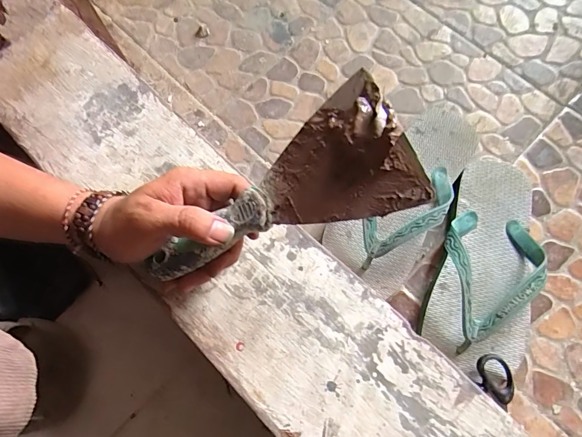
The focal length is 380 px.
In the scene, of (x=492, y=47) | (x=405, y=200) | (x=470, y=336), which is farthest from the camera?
(x=492, y=47)

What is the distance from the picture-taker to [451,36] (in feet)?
1.943

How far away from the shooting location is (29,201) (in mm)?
267

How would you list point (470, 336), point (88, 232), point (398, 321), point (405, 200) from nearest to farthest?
point (405, 200), point (88, 232), point (398, 321), point (470, 336)

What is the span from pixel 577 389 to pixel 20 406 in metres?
0.521

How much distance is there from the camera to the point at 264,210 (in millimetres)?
253

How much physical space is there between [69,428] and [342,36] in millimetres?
603

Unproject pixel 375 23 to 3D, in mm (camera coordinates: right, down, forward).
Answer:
(125, -290, 592)

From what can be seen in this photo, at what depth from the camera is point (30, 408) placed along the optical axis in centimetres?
17.7

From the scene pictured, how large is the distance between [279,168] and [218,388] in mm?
252

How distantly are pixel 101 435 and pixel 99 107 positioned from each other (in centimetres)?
32.4

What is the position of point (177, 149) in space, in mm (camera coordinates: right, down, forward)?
(-104, -62, 346)

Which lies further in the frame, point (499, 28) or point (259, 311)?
point (499, 28)

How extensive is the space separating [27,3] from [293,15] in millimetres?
353

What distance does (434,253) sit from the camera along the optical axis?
0.474m

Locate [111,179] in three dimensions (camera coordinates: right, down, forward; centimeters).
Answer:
(-16.1, -3.5, 33.9)

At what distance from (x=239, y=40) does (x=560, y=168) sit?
47.6 cm

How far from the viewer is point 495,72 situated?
57.3cm

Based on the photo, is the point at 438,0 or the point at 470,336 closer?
the point at 470,336

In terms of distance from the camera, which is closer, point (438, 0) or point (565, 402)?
point (565, 402)

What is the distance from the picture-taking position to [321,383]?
285 millimetres

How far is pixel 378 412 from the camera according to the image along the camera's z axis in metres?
0.279

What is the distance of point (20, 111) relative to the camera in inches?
14.29
